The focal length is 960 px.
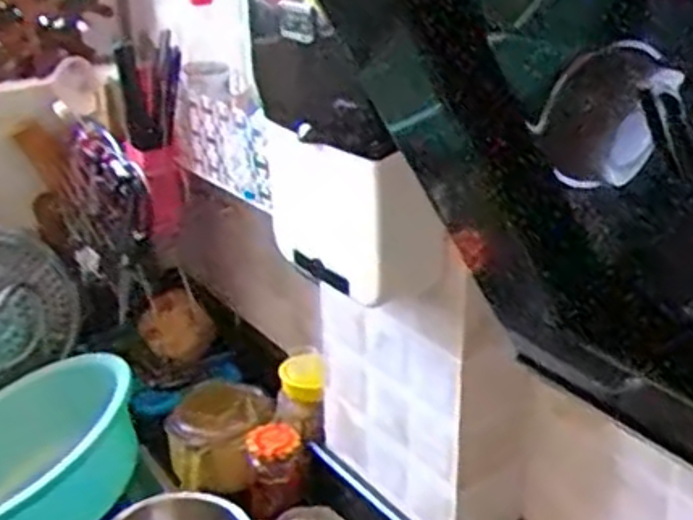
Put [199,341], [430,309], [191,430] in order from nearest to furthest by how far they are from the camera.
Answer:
[430,309] < [191,430] < [199,341]

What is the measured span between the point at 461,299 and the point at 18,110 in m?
0.741

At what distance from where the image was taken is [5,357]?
1.384 meters

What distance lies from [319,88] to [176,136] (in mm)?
389

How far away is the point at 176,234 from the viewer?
1300 mm

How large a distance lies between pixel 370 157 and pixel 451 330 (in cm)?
19.9

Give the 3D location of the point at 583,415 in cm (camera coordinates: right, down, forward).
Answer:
(22.5, 14.9, 94.5)

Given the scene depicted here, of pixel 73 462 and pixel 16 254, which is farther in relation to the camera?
pixel 16 254

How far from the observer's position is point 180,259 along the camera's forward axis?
1.336 meters

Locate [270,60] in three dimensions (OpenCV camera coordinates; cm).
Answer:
(-6.8, -17.9, 86.5)

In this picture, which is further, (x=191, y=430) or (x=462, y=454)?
(x=191, y=430)

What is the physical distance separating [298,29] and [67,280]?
27.04 inches

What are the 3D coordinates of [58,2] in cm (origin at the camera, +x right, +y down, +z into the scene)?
(-39.4, -35.4, 129.1)

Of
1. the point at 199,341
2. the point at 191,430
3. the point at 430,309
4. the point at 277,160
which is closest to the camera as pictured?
the point at 430,309

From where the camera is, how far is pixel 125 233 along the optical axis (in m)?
1.316

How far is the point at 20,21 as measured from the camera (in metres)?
1.191

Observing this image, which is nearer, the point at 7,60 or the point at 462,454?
the point at 462,454

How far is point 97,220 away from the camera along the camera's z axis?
130.3 centimetres

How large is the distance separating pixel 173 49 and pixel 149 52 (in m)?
0.046

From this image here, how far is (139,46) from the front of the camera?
3.868ft

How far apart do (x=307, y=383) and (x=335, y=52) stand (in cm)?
53.0

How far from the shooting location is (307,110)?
33.23 inches

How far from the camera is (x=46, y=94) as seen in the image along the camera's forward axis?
1.295 metres
